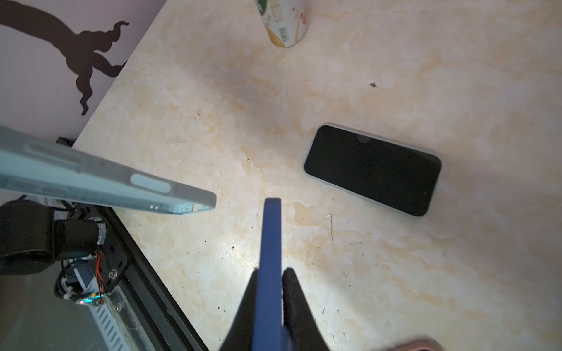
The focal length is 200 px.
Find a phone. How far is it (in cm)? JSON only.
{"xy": [387, 172], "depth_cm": 23.7}
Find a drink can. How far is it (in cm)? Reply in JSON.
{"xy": [284, 16], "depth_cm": 27.8}
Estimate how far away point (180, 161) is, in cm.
35.9
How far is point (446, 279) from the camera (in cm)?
20.5
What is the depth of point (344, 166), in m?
0.255
